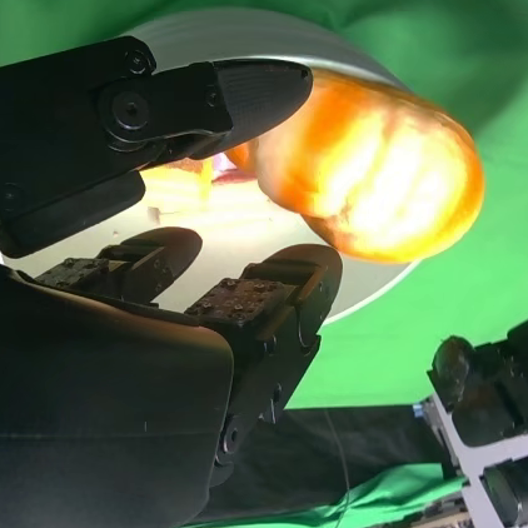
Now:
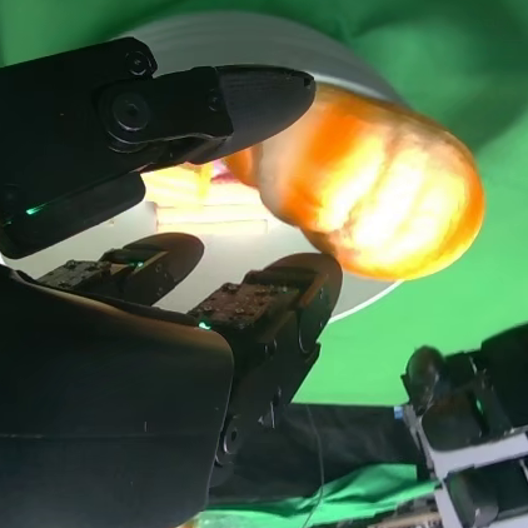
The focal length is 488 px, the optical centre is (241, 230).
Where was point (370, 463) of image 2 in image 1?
[395, 464]
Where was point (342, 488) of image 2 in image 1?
[368, 492]
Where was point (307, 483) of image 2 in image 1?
[332, 490]
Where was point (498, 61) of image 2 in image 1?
[489, 41]
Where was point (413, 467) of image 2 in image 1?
[438, 465]
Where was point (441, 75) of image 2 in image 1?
[433, 60]
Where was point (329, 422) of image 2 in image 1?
[349, 426]
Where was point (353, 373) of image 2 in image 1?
[369, 372]
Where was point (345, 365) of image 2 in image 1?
[361, 365]
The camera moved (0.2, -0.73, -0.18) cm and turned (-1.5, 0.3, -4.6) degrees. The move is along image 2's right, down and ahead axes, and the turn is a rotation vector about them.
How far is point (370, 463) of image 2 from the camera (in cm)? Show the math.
Match in image 1: (395, 464)
Lens distortion: small
With the camera's turn undone = (395, 464) rotated by (1.5, -0.3, 4.6) degrees = (372, 459)
Parallax in y = 459 − 463 = -4 px, too small to triangulate
Depth by eye ≈ 104.9 cm
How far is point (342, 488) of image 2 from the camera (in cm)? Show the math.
Match in image 1: (368, 492)
Lens distortion: small
With the camera's turn undone = (368, 492) rotated by (1.5, -0.3, 4.6) degrees = (343, 485)
Parallax in y = 485 − 488 = -3 px, too small to triangulate
Depth by eye ≈ 100.2 cm
